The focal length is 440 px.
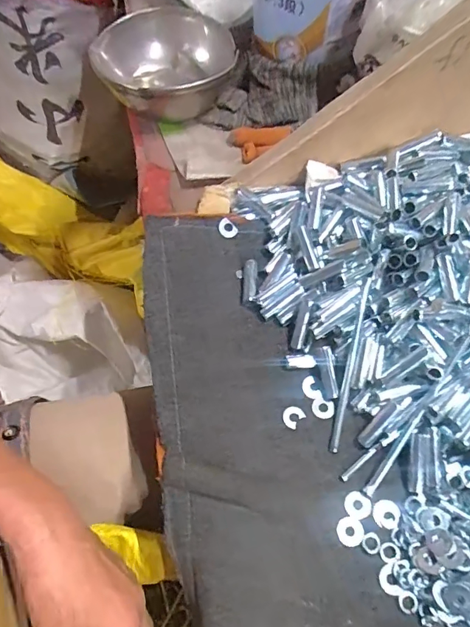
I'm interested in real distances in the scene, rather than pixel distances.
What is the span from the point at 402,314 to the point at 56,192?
2.642ft

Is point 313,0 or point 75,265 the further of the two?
point 75,265

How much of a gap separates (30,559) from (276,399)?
0.203 meters

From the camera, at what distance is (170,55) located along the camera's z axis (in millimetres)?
536

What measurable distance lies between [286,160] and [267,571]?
346 mm

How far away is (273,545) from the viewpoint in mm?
309

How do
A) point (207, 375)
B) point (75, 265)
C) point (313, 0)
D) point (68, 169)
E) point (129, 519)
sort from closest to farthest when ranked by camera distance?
point (207, 375) → point (129, 519) → point (313, 0) → point (75, 265) → point (68, 169)

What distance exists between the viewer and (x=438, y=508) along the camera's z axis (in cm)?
31.7

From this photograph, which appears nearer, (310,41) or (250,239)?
(250,239)

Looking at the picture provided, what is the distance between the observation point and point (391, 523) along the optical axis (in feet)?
1.042

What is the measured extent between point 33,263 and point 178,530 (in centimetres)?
78.9

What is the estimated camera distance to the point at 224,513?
317 mm

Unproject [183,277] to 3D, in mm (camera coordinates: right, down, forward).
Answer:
(-46, -32, 402)

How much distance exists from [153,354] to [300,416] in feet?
0.427

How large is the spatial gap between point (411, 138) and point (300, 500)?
1.158 feet

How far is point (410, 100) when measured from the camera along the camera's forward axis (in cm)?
39.5

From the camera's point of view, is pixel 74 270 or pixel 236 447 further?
pixel 74 270

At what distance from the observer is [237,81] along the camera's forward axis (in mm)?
521

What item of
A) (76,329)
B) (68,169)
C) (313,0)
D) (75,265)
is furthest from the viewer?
(68,169)

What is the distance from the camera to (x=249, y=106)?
20.35 inches

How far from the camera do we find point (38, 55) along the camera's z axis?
0.736 meters

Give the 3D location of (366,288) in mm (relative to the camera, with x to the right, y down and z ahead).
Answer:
(112, -21, 373)

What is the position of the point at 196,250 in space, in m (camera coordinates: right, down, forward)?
(-0.036, -0.057, 0.413)
